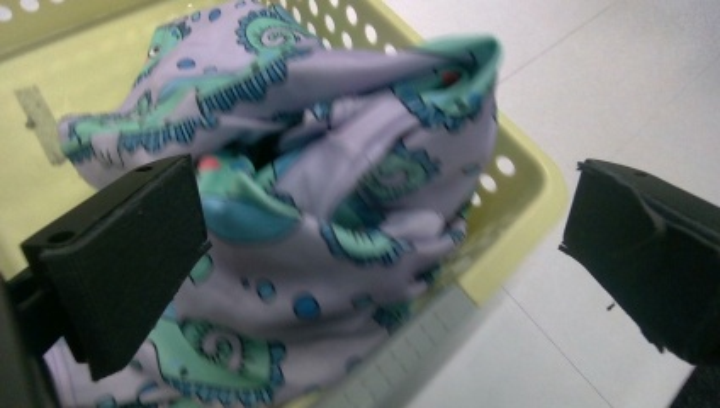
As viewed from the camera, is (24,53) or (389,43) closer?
(389,43)

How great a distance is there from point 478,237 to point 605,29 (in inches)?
10.40

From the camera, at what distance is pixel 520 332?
0.20 m

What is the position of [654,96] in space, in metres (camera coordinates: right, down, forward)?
(0.229, -0.084, 0.285)

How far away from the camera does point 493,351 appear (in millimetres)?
192

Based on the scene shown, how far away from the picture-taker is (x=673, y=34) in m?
0.32

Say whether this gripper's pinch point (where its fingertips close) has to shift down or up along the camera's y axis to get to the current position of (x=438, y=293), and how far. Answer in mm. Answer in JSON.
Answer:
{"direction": "down", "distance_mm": 34}

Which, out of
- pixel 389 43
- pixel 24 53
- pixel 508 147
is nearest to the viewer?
pixel 508 147

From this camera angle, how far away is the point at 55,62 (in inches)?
8.86

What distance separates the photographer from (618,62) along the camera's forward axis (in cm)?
29.5

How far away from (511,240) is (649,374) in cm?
14.9

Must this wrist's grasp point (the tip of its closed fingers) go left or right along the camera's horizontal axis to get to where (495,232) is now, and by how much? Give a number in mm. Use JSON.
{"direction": "right", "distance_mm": 49}

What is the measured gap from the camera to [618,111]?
0.897 ft

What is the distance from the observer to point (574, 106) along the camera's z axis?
0.27 m

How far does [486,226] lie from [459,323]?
7.1 cm

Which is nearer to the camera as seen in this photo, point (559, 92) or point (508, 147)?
point (508, 147)

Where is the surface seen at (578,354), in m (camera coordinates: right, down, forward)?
(0.118, 0.081, 0.197)

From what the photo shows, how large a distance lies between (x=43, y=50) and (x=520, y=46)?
1.077 feet

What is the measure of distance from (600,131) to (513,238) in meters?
0.19

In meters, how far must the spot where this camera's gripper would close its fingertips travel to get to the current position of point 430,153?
0.02

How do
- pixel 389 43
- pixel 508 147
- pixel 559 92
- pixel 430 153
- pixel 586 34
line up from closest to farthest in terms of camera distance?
pixel 430 153 < pixel 508 147 < pixel 389 43 < pixel 559 92 < pixel 586 34

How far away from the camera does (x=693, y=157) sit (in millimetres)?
265

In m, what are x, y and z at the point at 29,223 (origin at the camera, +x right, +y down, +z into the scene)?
(-0.169, 0.010, 0.187)

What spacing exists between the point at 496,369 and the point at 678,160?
0.21m

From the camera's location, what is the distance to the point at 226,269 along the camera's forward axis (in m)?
0.12

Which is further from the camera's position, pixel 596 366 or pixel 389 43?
pixel 596 366

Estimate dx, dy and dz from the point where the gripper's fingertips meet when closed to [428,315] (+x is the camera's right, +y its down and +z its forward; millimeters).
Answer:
(16, 39, 5)
